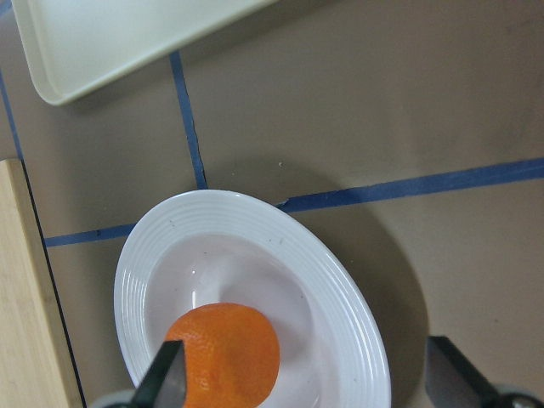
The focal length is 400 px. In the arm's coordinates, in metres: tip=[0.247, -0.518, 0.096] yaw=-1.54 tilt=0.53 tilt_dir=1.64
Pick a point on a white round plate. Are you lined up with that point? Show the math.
White round plate: at (208, 246)
Going straight down, the gripper lands at: (355, 295)
Gap right in the image ~ -0.112 m
Gap up in the image ~ 0.013 m
Image right, in the arm's axes = (cos(yaw), sin(yaw)) = (cos(-1.54), sin(-1.54)) = (0.031, -1.000)
Image up, in the arm's axes = (-sin(yaw), cos(yaw)) = (1.000, 0.031)
Move = gap right * image right + gap up * image up = -0.112 * (0.031, -1.000) + 0.013 * (1.000, 0.031) = (0.010, 0.112) m
Target = tip + move = (0.247, -0.518) + (0.010, 0.112) = (0.257, -0.406) m
Length of the move = sqrt(0.010**2 + 0.112**2) = 0.112 m
Lined up (within 0.02 m)? 0.112 >= 0.02, so no
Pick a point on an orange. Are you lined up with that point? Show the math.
Orange: at (229, 339)
Going straight down, the gripper lands at: (355, 295)
Gap right in the image ~ -0.074 m
Gap up in the image ~ -0.036 m
Image right, in the arm's axes = (cos(yaw), sin(yaw)) = (cos(-1.54), sin(-1.54)) = (0.031, -1.000)
Image up, in the arm's axes = (-sin(yaw), cos(yaw)) = (1.000, 0.031)
Move = gap right * image right + gap up * image up = -0.074 * (0.031, -1.000) + (-0.036) * (1.000, 0.031) = (-0.038, 0.073) m
Target = tip + move = (0.247, -0.518) + (-0.038, 0.073) = (0.209, -0.445) m
Length of the move = sqrt((-0.038)**2 + 0.073**2) = 0.082 m
Lined up (within 0.02 m)? 0.082 >= 0.02, so no
